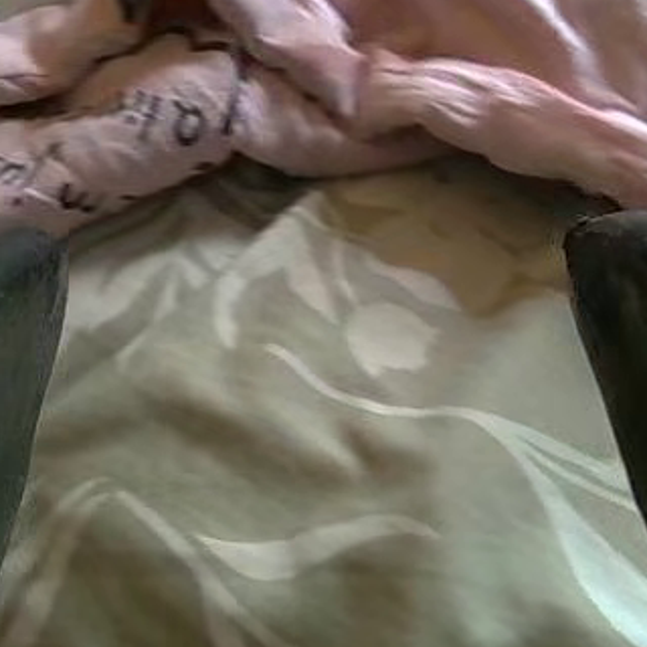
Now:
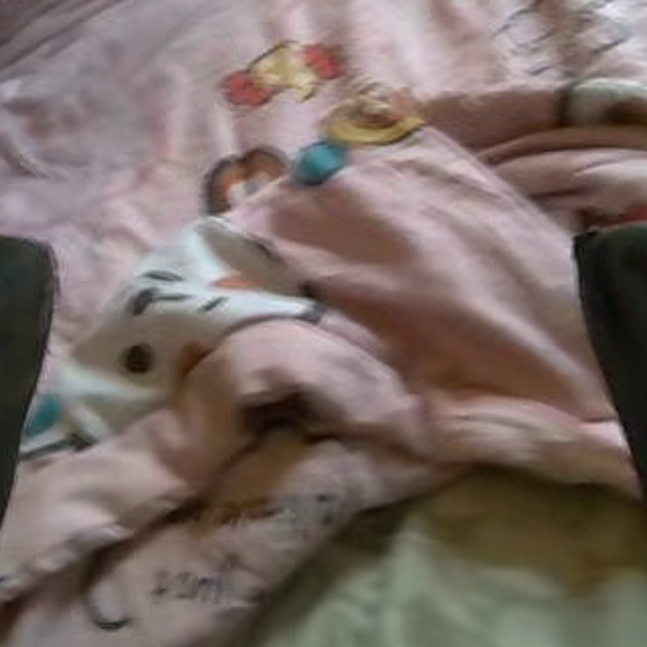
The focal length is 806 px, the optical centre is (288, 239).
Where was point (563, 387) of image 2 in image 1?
[554, 57]
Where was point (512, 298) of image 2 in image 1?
out of view
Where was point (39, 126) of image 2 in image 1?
out of view
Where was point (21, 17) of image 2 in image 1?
out of view
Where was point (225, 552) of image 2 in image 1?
[49, 142]
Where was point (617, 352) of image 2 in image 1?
on the gripper
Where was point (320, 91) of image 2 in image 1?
out of view
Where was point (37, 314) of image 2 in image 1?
on the gripper
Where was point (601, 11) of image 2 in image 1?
out of view
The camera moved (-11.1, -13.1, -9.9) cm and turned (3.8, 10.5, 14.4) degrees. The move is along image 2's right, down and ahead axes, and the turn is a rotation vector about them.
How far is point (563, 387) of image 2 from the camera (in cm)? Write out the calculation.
In image 1: (554, 57)
Lens distortion: small
Without the rotation = (554, 57) rotated by (-3.8, -10.5, -14.4) degrees = (353, 78)
Disparity in y = 78 - 387 = -309 px
Pixels from centre = 78 - 239 = -161 px
Depth = (focal length · move down - pixels from centre · move ahead) / disparity = (806 · (-13.1) - (-161) · (-9.9)) / (-309) = (-10558.6 - 1593.9) / (-309) = -12152.5 / (-309) = 39.3 cm
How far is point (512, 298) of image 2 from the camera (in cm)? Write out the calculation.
In image 1: out of view, so can't triangulate
Estimated depth ≈ 41.2 cm
